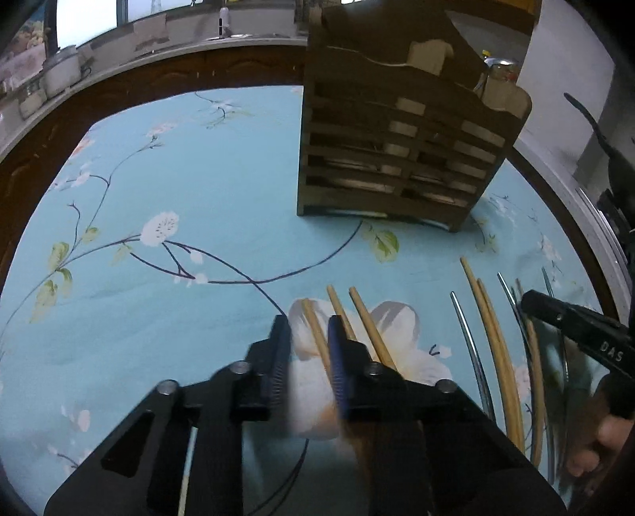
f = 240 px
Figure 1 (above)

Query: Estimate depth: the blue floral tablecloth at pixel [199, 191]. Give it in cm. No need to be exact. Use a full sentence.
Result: The distance from the camera to the blue floral tablecloth at pixel [199, 191] comes out to 18 cm.
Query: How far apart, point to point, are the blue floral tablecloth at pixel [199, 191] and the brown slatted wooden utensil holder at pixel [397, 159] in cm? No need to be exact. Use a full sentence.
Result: As the crow flies, the blue floral tablecloth at pixel [199, 191] to the brown slatted wooden utensil holder at pixel [397, 159] is 15 cm.
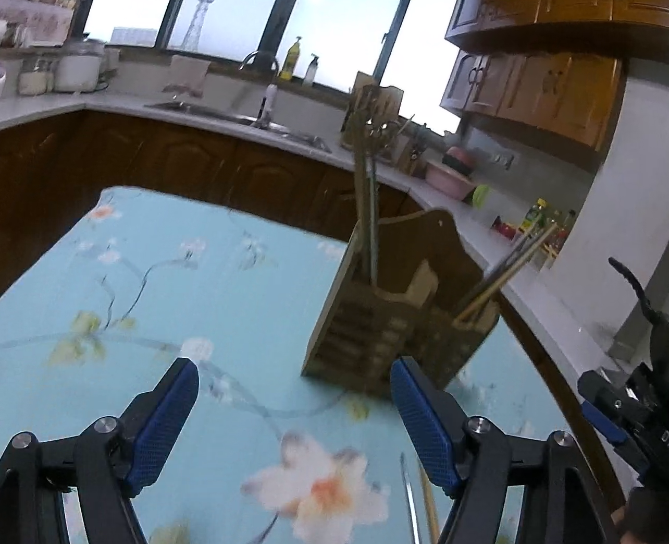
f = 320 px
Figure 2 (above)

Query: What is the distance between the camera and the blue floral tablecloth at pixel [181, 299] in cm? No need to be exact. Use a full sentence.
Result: In this image, the depth of the blue floral tablecloth at pixel [181, 299] is roughly 32 cm.
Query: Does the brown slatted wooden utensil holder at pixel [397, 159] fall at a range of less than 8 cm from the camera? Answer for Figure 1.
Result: no
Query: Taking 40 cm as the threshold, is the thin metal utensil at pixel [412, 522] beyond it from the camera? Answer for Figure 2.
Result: no
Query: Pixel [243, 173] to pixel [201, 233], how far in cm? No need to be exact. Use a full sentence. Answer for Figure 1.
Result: The vector from pixel [243, 173] to pixel [201, 233] has a length of 7 cm.
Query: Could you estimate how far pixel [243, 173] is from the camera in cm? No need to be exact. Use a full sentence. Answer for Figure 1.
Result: In camera coordinates, pixel [243, 173] has a depth of 20 cm.
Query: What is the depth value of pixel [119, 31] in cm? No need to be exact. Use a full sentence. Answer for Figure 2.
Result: The image puts pixel [119, 31] at a depth of 123 cm.
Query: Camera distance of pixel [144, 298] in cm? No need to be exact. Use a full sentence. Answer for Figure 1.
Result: The distance between the lens and pixel [144, 298] is 12 cm.
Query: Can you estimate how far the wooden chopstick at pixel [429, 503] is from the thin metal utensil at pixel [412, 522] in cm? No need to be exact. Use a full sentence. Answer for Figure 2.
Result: The thin metal utensil at pixel [412, 522] and the wooden chopstick at pixel [429, 503] sit about 3 cm from each other.
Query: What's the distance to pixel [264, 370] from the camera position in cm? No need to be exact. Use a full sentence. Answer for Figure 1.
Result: The z-distance from the camera to pixel [264, 370] is 8 cm.
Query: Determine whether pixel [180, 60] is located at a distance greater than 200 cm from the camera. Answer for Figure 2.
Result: no
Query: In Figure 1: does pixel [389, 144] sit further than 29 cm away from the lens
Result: no
